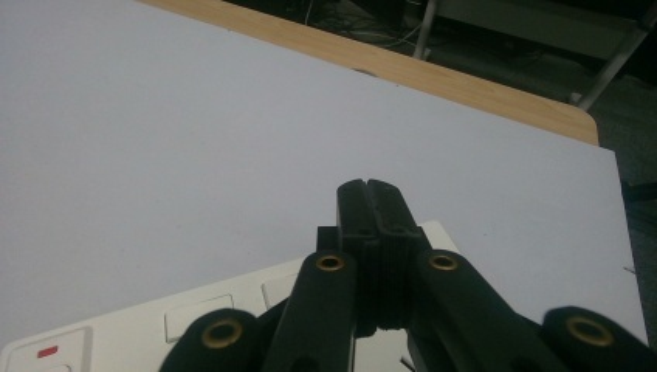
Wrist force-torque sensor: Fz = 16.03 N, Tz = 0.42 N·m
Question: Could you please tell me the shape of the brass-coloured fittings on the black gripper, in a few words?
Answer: Round, like small rings

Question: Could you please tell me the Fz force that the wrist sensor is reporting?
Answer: The wrist sensor is reporting an Fz force of 16.03 N.

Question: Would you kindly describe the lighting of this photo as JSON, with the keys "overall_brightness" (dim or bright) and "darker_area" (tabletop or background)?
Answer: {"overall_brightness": "dim", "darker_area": "background"}

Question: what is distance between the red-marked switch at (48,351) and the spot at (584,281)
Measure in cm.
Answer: I get 28.4 cm.

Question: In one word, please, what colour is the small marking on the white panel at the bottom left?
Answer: Red

